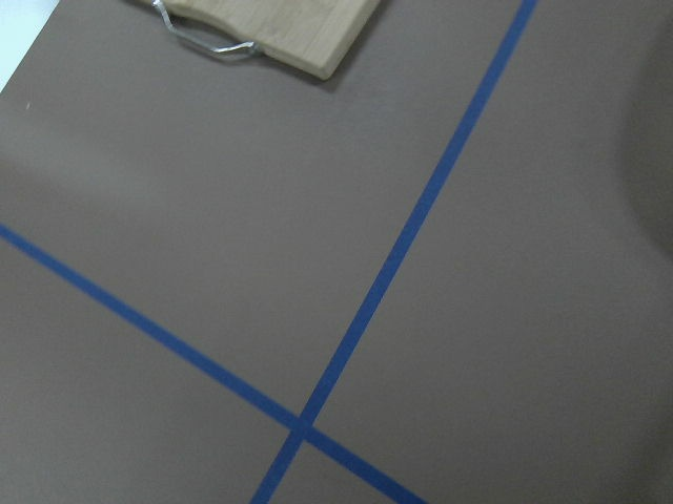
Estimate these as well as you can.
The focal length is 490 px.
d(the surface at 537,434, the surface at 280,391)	15.9 cm.
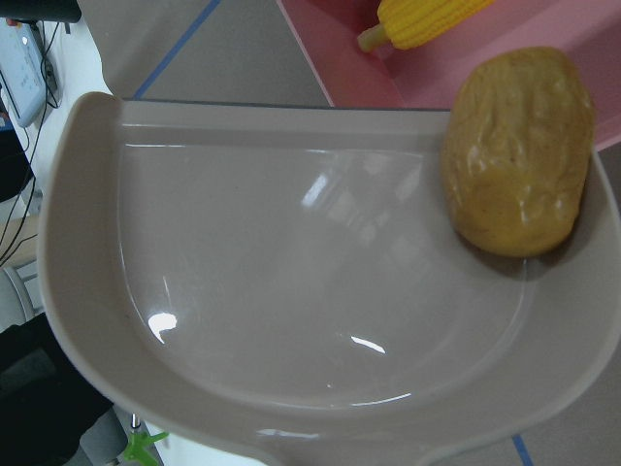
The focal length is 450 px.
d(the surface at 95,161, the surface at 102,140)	1.3 cm.
